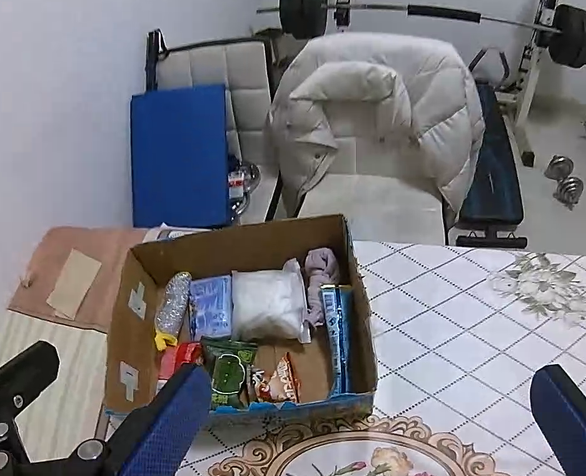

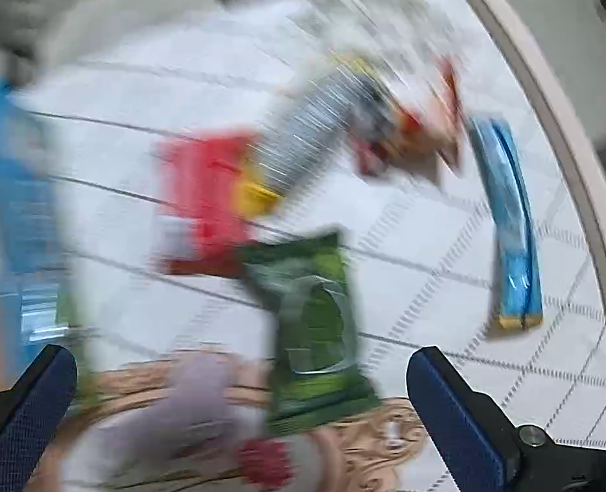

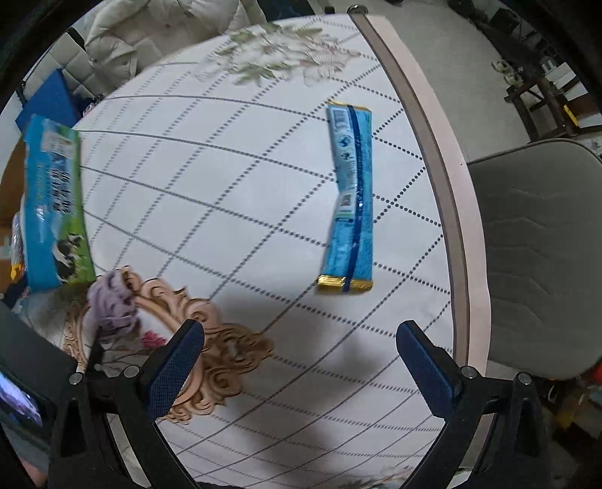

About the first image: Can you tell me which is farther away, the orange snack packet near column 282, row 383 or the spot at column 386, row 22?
the spot at column 386, row 22
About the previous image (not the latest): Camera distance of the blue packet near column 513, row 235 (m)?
0.27 m
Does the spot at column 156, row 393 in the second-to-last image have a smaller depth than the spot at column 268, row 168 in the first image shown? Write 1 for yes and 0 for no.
1
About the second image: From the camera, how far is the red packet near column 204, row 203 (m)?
0.27 m
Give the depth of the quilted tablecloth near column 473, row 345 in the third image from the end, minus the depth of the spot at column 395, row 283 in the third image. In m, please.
0.30 m
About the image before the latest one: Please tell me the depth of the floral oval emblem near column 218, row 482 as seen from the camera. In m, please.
0.26 m
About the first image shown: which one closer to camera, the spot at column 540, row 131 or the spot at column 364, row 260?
the spot at column 364, row 260
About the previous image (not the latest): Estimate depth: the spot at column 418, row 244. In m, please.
0.29 m
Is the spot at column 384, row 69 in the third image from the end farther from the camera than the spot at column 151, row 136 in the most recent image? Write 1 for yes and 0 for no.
1
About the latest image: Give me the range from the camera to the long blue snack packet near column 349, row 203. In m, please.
0.17 m
